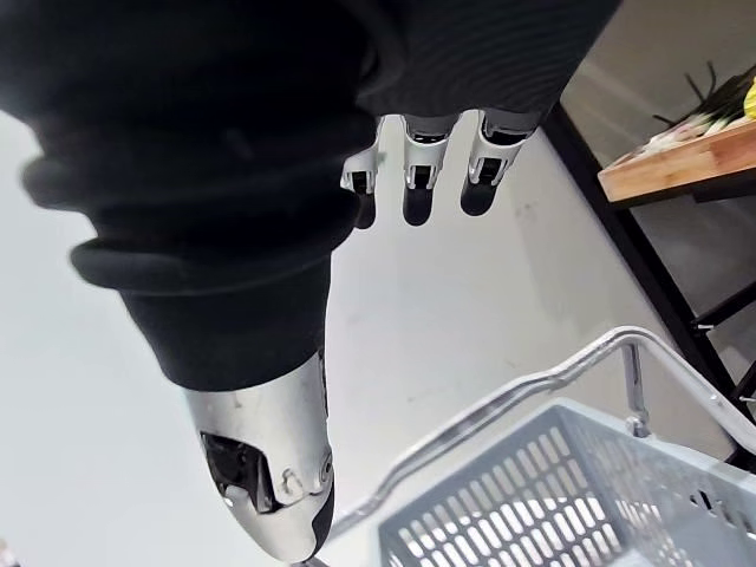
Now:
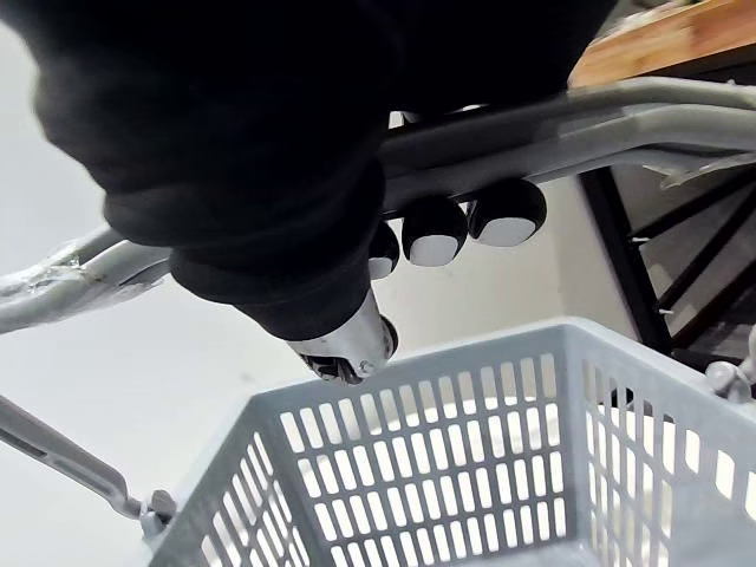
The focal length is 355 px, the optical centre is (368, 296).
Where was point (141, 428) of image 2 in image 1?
hidden
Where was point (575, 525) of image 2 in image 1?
out of view
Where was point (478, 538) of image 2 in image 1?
out of view
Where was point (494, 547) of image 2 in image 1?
out of view
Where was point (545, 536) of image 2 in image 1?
out of view
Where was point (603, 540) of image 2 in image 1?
out of view
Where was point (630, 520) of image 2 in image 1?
out of view
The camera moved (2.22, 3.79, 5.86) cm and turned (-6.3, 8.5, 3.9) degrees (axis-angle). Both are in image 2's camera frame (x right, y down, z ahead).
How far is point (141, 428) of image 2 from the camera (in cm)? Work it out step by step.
In image 1: hidden, so can't triangulate
Estimated depth ~ 55.0 cm
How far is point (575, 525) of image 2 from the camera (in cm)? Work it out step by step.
In image 1: out of view, so can't triangulate
Estimated depth ~ 31.5 cm
